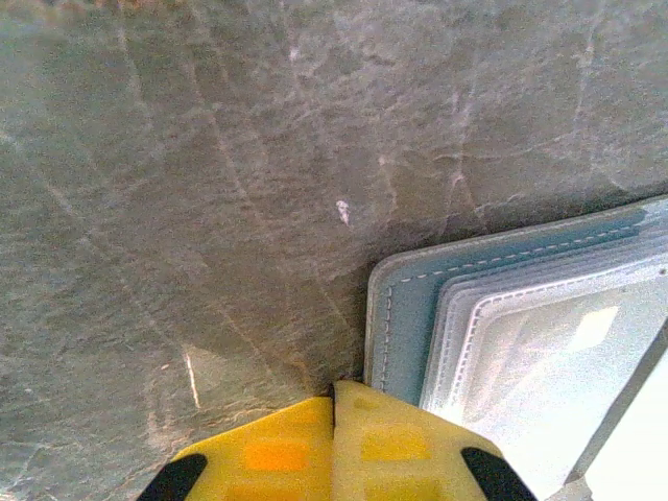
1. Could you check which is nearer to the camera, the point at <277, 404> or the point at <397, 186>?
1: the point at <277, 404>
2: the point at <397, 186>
2
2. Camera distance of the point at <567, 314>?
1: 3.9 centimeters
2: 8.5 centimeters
2
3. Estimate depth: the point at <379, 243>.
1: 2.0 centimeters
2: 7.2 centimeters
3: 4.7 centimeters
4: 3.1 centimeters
2
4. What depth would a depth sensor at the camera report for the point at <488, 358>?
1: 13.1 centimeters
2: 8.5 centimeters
2
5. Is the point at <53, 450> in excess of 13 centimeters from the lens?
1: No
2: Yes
1
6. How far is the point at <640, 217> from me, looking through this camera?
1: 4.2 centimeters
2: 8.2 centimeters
2
